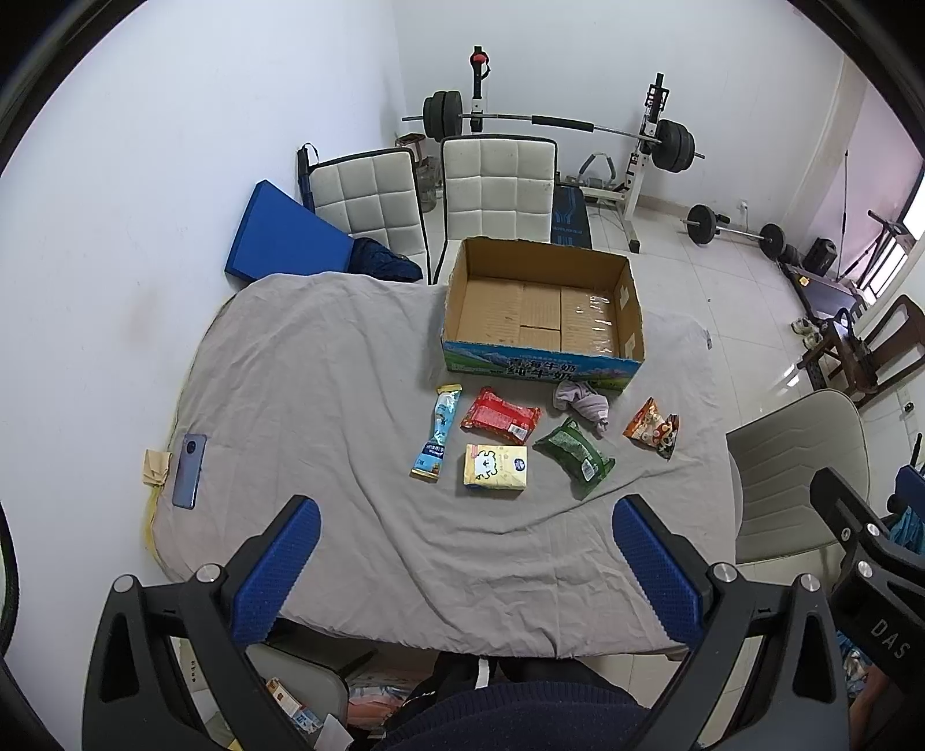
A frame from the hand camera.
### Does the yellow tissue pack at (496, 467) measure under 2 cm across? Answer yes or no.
no

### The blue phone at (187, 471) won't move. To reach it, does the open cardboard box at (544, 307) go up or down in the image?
down

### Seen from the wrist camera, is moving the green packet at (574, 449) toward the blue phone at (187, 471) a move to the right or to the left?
left

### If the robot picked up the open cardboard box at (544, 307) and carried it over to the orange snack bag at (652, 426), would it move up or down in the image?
down

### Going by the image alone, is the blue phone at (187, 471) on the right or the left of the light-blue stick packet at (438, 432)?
left

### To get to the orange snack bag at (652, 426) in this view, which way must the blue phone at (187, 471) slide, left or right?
right

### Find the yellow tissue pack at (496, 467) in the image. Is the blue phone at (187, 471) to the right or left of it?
left

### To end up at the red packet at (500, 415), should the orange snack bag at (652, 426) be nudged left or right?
left

